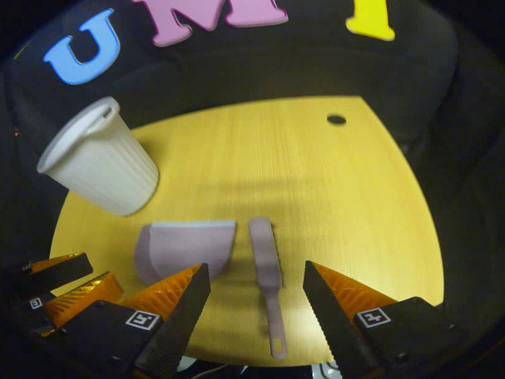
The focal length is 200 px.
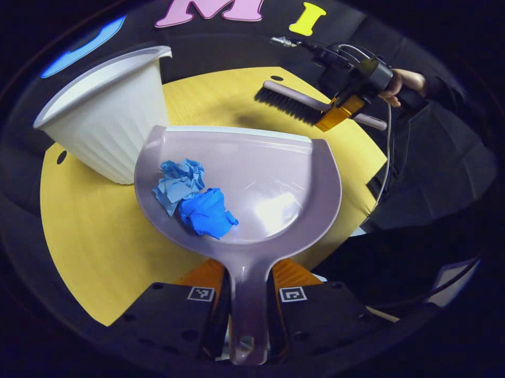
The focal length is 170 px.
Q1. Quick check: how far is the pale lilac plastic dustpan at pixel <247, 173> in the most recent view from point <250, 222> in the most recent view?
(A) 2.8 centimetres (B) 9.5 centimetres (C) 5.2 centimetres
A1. C

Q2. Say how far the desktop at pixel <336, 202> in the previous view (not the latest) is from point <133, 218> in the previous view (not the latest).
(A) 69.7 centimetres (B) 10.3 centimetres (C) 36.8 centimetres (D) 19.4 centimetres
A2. C

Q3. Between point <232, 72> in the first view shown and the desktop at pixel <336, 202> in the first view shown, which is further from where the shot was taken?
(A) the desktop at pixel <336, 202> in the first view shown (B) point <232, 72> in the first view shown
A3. B

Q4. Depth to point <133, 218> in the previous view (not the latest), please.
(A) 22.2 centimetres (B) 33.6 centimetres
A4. B

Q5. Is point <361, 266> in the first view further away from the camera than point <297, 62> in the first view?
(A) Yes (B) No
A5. B

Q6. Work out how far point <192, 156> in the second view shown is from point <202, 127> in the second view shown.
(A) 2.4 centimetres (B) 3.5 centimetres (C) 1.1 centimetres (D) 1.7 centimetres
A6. B

